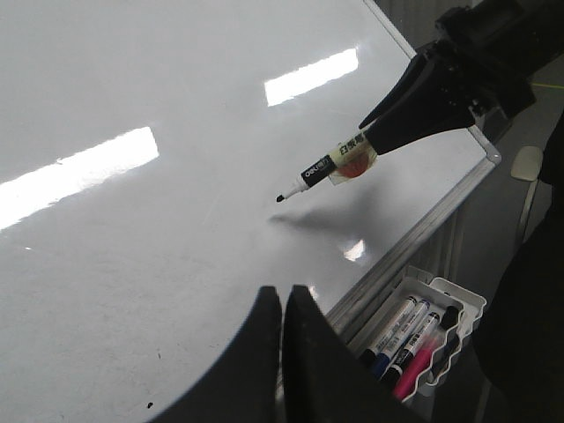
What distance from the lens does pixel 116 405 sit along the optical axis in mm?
255

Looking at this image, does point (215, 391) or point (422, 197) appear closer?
point (215, 391)

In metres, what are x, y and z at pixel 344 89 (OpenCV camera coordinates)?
(0.072, -0.122, 0.506)

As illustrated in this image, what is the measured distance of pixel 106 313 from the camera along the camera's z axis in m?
0.275

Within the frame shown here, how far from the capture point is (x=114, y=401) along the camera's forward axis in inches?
10.06

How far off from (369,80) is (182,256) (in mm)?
345

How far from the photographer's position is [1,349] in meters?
0.240

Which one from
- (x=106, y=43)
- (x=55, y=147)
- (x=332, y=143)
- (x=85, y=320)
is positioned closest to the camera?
(x=85, y=320)

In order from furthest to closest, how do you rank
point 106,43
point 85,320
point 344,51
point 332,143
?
1. point 344,51
2. point 332,143
3. point 106,43
4. point 85,320

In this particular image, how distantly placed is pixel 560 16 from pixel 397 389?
385 mm

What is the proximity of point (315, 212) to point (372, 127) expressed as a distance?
111 mm

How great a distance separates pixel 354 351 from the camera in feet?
1.735

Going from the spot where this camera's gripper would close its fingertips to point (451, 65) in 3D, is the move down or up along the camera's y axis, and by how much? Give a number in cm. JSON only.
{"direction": "up", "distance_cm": 12.0}

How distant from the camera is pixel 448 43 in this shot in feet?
0.971

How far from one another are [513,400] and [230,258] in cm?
88.5

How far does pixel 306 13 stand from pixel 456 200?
0.289 metres

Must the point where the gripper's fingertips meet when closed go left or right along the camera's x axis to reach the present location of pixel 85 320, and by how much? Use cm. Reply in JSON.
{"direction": "left", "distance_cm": 12.0}

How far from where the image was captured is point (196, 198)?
343 millimetres

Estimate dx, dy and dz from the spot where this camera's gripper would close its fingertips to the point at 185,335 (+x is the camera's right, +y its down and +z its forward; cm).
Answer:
(-6.4, 6.2, 17.6)

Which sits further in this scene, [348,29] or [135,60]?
[348,29]

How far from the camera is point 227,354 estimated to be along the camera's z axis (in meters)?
0.079

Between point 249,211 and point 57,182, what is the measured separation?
14.3cm

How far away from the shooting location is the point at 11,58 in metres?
0.314

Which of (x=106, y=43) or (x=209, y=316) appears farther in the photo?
(x=106, y=43)

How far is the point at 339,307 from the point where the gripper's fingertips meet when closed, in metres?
0.261

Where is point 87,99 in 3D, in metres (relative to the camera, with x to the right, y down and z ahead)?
(-0.147, -0.072, 0.331)

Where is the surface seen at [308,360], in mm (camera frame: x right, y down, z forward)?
(5, 30, 78)
